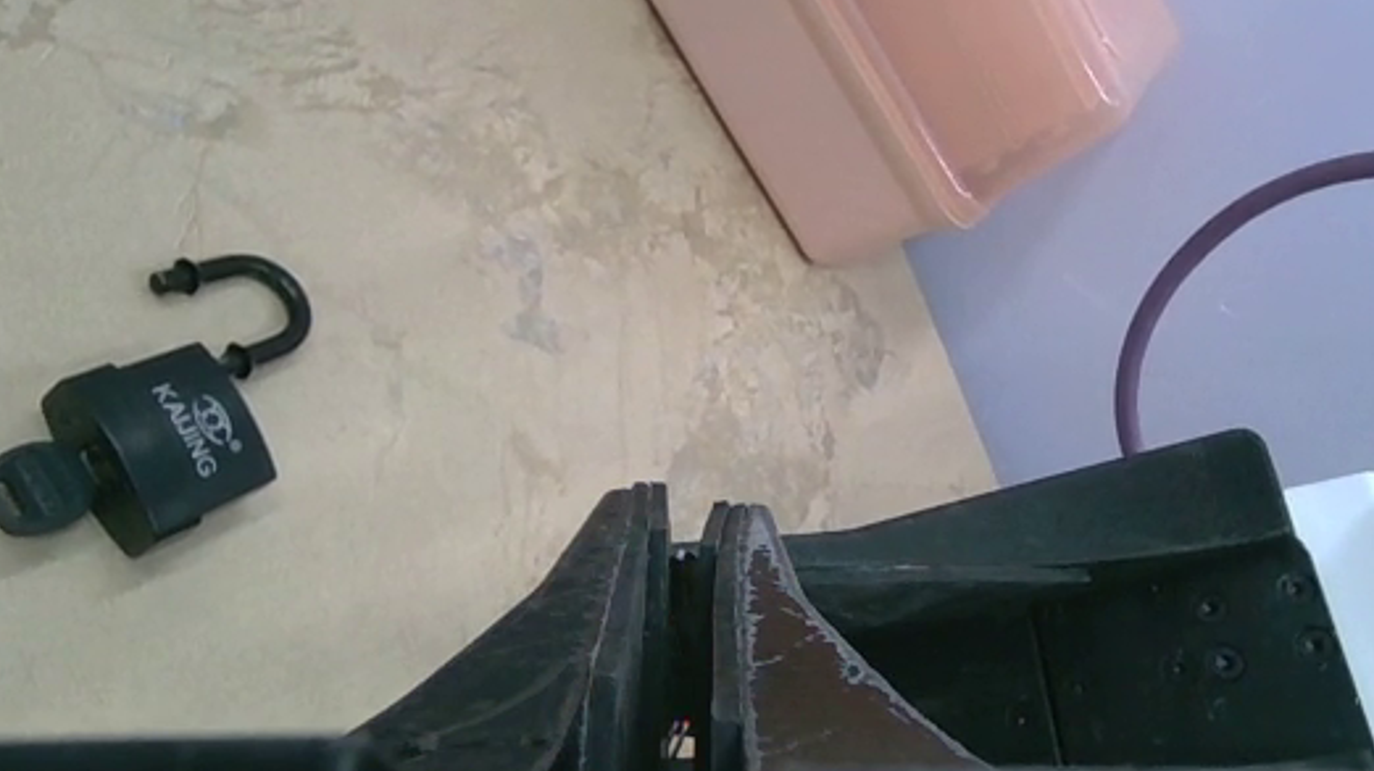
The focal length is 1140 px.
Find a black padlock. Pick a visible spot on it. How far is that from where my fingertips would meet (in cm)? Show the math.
Where the fingertips would meet: at (693, 522), depth: about 14.8 cm
Black padlock: at (151, 456), depth: about 33.6 cm
Ahead = object depth - fingertip depth = 33.6 - 14.8 = 18.8 cm
Right of the fingertips: about -17.3 cm
Down from the fingertips: about 1.2 cm
Straight-line distance = sqrt(ahead^2 + right^2 + down^2) = sqrt(18.8^2 + (-17.3)^2 + 1.2^2) = 25.6 cm
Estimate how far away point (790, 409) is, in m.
0.632
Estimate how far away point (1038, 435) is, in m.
0.813
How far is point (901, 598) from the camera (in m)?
0.185
